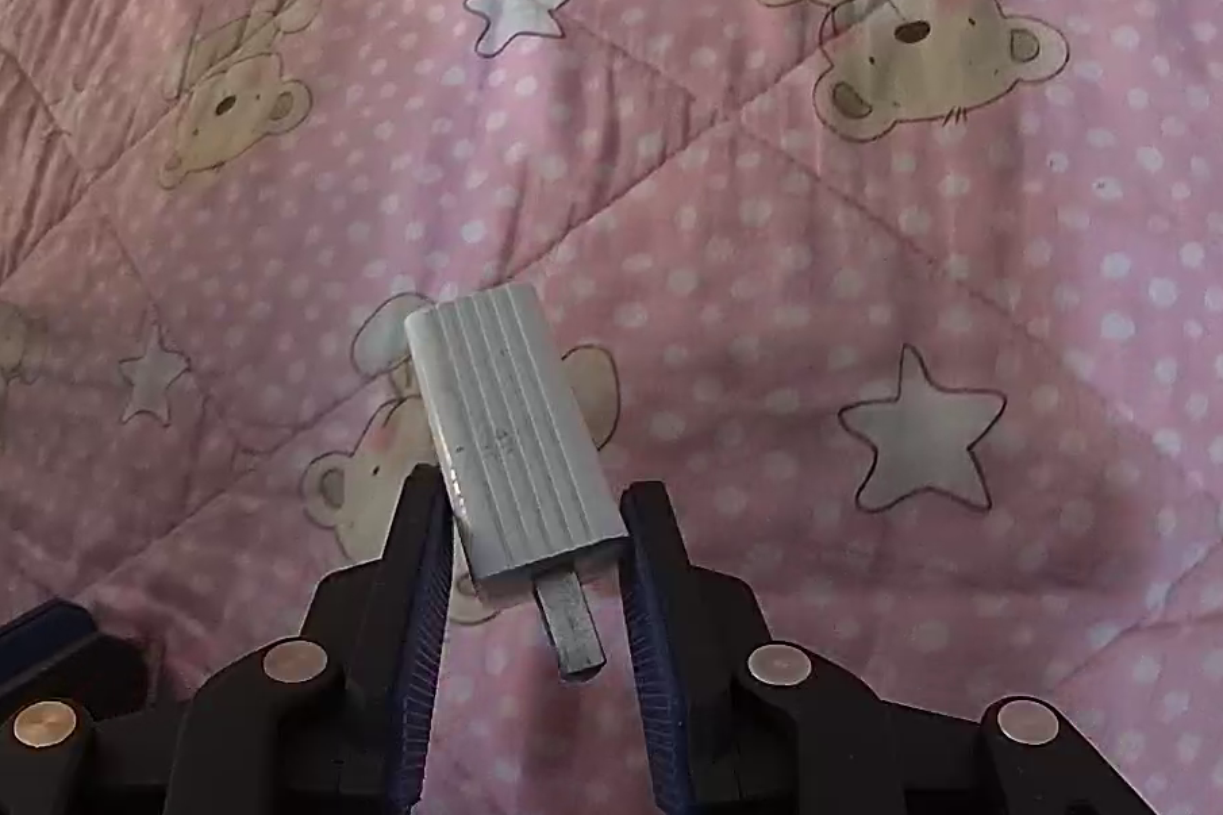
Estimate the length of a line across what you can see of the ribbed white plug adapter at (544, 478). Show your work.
Actual span ≈ 2.1 cm
Edges: (454, 509), (599, 461)
Span in the image = √((599 - 454)² + (509 - 461)²) = 153 px
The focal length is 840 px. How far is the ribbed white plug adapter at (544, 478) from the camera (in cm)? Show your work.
Depth = focal length × actual span / span in the image = 840 × 2.1 / 153 = 11.5 cm
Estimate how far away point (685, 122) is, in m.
0.162
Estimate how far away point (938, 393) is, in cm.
12.4
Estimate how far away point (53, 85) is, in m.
0.271
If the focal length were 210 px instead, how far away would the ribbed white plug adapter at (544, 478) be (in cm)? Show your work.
Depth = focal length × actual span / span in the image = 210 × 2.1 / 153 = 2.9 cm
